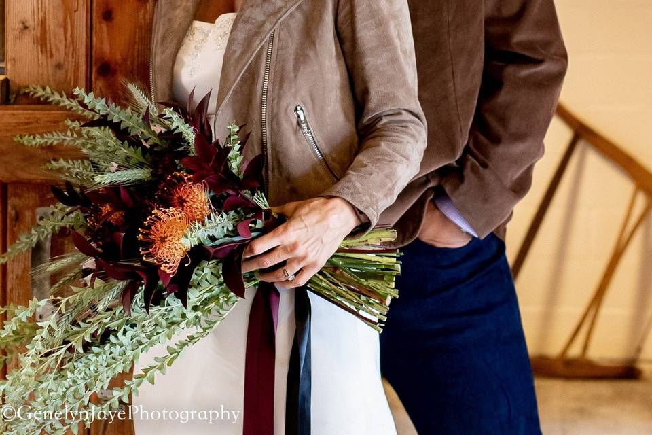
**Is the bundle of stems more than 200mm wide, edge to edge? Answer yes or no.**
No.

